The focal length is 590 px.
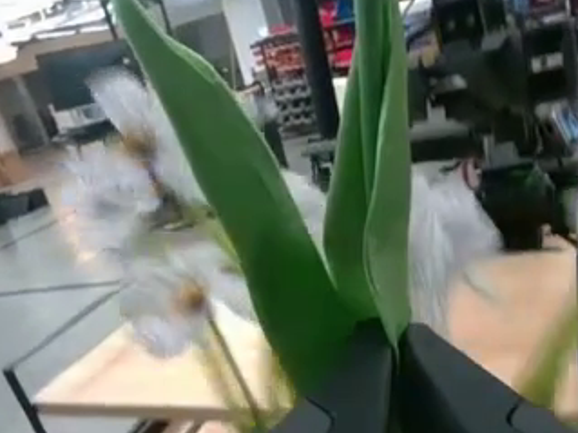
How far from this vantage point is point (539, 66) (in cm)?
46.8

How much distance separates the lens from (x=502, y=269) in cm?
44.7

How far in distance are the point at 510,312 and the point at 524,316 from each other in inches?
0.42

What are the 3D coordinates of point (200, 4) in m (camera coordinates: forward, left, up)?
(4.797, 0.685, 1.668)

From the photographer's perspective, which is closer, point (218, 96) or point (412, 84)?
point (218, 96)

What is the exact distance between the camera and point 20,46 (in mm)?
5055

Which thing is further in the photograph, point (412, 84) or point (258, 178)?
point (412, 84)

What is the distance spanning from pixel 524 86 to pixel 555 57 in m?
0.03

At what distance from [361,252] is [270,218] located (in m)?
0.02

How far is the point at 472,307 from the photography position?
404 millimetres

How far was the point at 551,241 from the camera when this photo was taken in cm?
65.0

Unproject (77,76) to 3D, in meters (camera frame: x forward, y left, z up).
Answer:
(4.643, 1.586, 1.048)

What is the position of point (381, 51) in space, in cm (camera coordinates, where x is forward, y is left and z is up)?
(10.6, -1.7, 3.0)

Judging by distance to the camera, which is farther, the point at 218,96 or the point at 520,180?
the point at 520,180

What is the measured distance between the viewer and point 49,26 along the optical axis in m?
4.97

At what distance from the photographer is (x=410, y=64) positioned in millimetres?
516

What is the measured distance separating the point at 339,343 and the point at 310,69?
1.07 meters

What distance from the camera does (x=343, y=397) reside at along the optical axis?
0.07 meters

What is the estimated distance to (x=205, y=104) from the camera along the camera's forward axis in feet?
0.35
